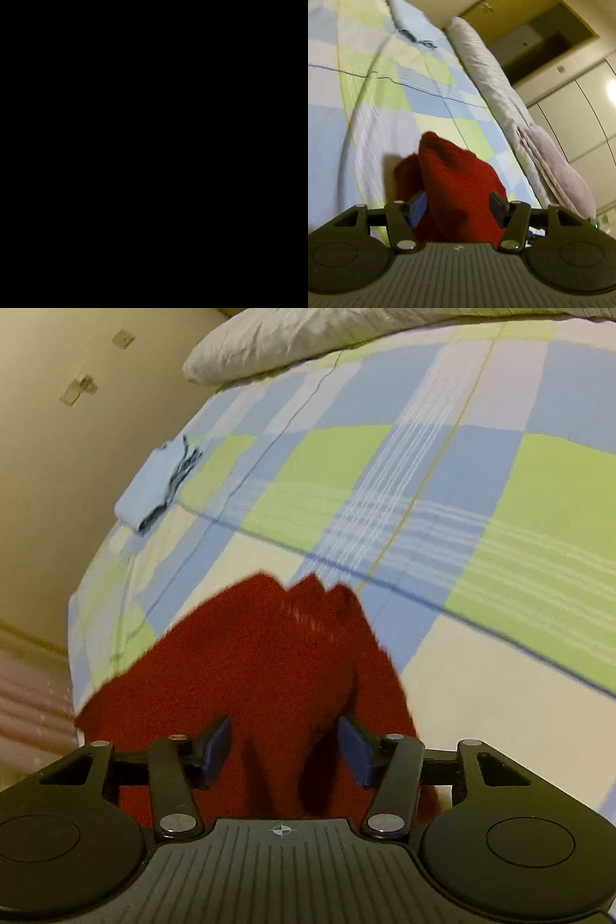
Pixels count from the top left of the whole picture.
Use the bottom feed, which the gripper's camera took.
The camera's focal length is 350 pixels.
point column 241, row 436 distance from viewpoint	21.9 inches
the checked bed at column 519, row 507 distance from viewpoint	8.2 inches
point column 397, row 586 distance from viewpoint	9.7 inches
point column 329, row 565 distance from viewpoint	11.8 inches
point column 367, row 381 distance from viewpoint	15.3 inches
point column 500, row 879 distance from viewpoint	1.5 inches
